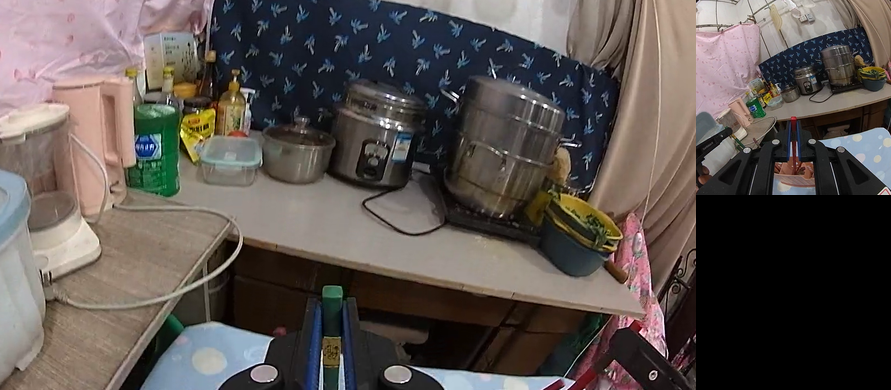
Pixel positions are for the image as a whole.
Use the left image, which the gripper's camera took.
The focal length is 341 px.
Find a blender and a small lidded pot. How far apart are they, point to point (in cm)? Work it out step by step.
Blender: at (49, 193), depth: about 41.0 cm
Small lidded pot: at (297, 152), depth: about 80.1 cm
Difference across the image: about 39.6 cm
Depth difference = 80.1 - 41.0 = 39.1 cm
Straight-line distance = sqrt(difference across the image^2 + depth difference^2) = sqrt(39.6^2 + 39.1^2) = 55.7 cm
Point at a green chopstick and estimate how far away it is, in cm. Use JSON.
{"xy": [330, 358], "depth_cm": 12.0}
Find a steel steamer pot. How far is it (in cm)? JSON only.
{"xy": [504, 149], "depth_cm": 69.3}
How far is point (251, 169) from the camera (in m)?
0.759
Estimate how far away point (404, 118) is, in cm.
81.4
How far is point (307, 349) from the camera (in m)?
0.091
